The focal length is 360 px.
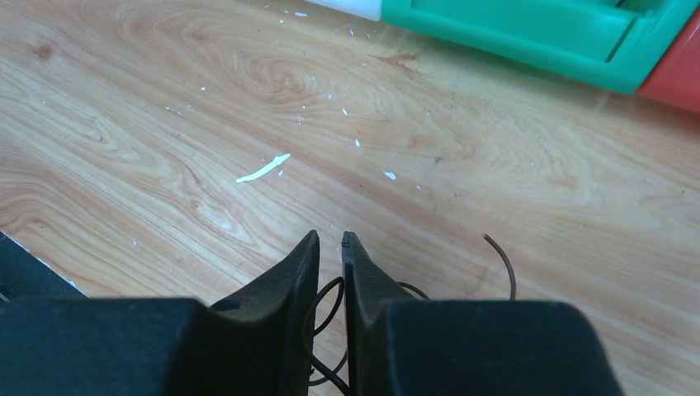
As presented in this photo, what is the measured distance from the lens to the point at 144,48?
9.64 inches

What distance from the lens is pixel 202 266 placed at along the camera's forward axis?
0.627ft

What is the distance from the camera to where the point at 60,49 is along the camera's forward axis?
0.260 metres

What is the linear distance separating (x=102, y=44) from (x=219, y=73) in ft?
0.337

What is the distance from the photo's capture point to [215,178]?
205 mm

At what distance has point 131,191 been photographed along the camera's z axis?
0.699ft

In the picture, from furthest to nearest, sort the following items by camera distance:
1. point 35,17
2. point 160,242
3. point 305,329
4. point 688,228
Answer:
point 35,17 → point 160,242 → point 688,228 → point 305,329

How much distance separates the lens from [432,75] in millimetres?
199

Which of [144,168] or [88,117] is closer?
[144,168]

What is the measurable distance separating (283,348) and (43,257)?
0.737ft

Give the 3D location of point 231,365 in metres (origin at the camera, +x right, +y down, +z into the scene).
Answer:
(-0.015, 0.022, 0.046)

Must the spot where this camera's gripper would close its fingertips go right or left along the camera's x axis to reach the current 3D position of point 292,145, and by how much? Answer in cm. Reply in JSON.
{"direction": "left", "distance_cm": 2.5}

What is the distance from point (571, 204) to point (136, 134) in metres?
0.251

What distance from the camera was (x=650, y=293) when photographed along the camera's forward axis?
0.151 metres

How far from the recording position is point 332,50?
216mm

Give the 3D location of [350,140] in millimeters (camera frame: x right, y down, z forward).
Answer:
(2, -31, 197)

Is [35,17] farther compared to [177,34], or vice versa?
[35,17]

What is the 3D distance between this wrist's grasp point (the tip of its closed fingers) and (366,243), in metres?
0.034

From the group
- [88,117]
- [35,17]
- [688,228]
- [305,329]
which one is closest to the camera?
[305,329]

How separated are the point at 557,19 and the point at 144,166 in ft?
0.758

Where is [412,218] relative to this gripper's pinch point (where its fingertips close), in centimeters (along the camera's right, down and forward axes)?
(3.9, -0.8, 2.9)

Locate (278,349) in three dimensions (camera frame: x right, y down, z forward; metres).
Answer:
(-0.012, 0.027, 0.061)

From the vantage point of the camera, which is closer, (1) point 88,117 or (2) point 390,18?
(2) point 390,18

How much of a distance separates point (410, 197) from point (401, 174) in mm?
13

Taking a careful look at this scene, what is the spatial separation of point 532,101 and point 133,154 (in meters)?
0.235

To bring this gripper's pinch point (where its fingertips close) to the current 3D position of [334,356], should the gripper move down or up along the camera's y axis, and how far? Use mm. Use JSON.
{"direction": "down", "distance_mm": 56}

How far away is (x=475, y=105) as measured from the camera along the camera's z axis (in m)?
0.189
